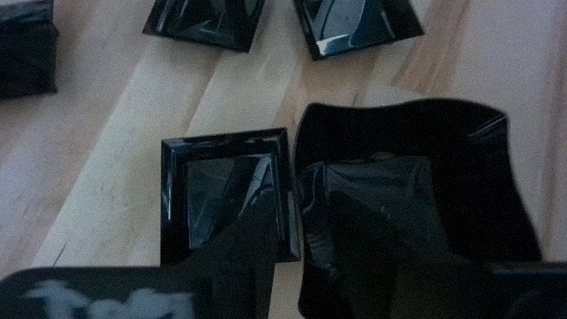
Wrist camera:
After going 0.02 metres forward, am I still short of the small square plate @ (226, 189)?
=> Yes.
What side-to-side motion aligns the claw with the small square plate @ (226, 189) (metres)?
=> left 0.038
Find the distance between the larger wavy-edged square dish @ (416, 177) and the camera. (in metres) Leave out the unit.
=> 0.138
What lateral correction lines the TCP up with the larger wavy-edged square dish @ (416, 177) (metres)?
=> right 0.055
